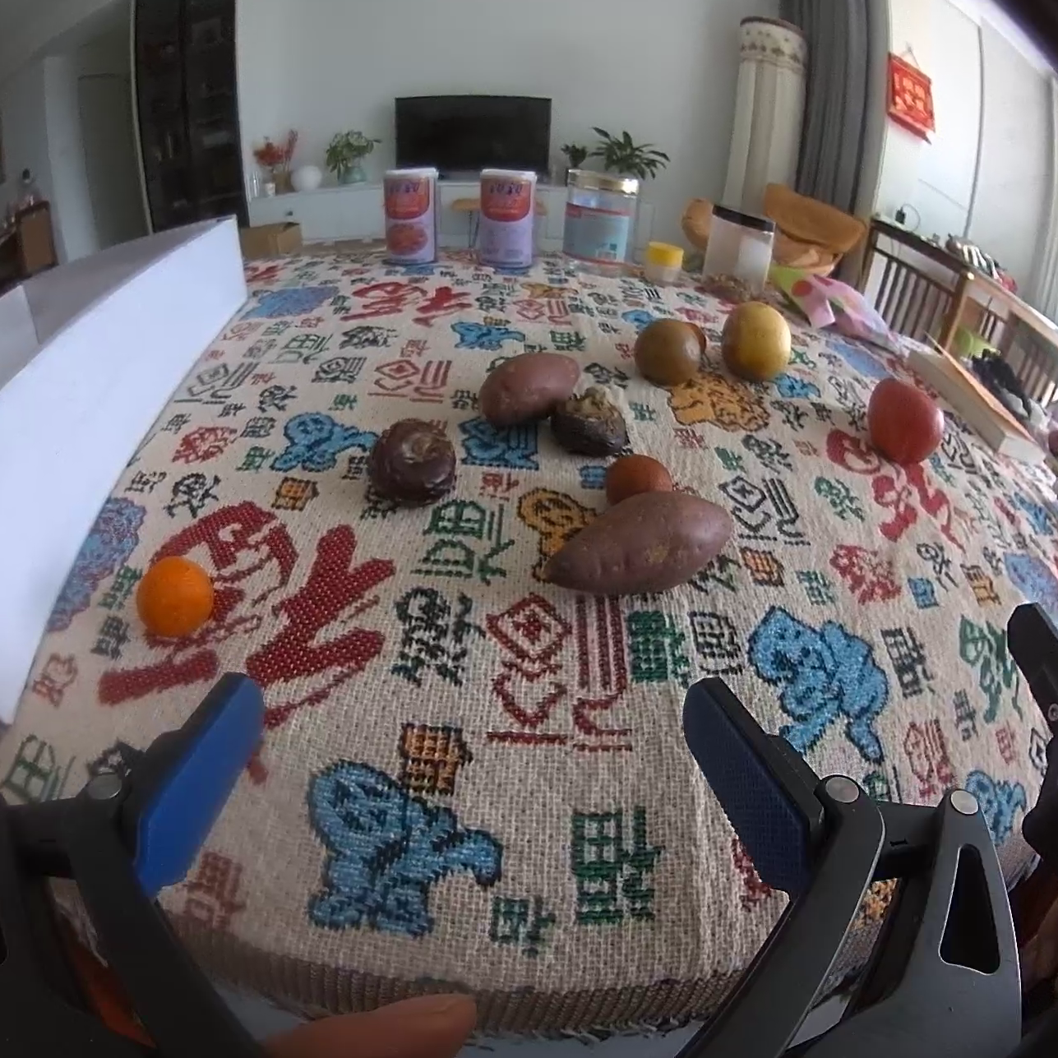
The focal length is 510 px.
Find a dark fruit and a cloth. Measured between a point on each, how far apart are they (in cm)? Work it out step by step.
Dark fruit: pixel (588, 421), depth ≈ 24.8 cm
Cloth: pixel (477, 811), depth ≈ 13.6 cm
Difference across the image ≈ 15.1 cm
Depth difference = 24.8 - 13.6 = 11.2 cm
Straight-line distance = √(difference across the image² + depth difference²) = √(15.1² + 11.2²) = 18.8 cm
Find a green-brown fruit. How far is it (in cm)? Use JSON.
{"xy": [669, 351], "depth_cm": 30.7}
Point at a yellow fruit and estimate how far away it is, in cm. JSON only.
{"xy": [756, 340], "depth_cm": 31.2}
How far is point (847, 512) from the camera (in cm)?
23.7
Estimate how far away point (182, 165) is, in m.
2.187
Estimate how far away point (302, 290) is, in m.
0.479
